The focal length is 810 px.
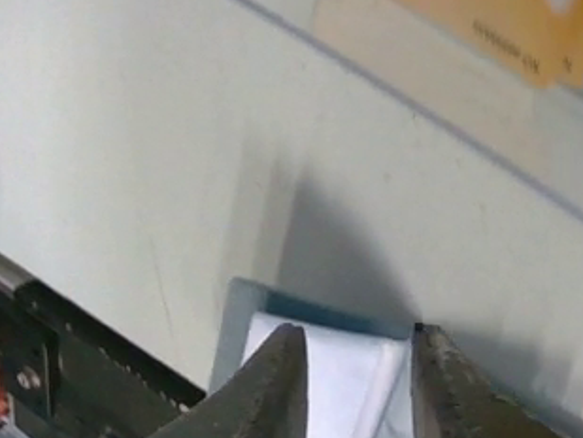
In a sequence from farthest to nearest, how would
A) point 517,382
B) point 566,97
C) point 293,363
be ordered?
point 517,382, point 566,97, point 293,363

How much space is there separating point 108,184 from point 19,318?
0.139m

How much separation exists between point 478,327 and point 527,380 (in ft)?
0.087

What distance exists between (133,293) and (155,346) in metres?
0.031

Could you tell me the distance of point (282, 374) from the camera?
11.3cm

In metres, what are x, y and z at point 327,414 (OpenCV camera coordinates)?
(0.015, 0.081, 0.336)

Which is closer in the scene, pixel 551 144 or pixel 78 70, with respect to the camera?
pixel 551 144

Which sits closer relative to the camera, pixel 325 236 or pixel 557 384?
pixel 557 384

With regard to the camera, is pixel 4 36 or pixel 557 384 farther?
pixel 4 36

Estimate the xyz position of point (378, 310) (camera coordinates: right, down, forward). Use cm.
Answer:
(3.6, 3.7, 32.9)

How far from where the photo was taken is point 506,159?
269 millimetres

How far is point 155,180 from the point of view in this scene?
0.393 metres

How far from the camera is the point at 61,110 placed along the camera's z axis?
0.423m

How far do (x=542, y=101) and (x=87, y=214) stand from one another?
0.867 feet

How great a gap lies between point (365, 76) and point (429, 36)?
0.031 metres

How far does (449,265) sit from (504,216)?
0.032 m

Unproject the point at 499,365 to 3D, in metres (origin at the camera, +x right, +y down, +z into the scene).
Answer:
(0.078, 0.055, 0.299)

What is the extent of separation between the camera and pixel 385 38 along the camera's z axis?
0.936 feet

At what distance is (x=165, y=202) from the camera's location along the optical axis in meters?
0.394

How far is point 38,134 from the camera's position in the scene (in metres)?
0.443

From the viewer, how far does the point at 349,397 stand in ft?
1.085

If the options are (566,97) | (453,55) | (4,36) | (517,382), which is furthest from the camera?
(4,36)

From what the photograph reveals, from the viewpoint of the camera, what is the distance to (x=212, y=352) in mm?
410
